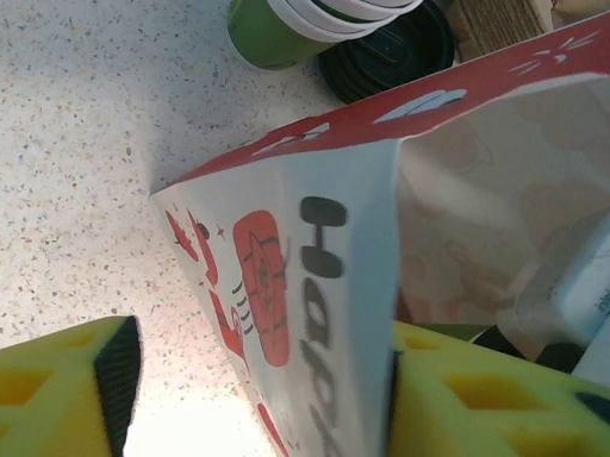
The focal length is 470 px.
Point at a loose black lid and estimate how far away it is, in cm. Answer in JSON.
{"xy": [390, 58], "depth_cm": 34.2}
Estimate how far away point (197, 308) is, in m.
0.316
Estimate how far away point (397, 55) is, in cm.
34.4
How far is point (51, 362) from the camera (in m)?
0.071
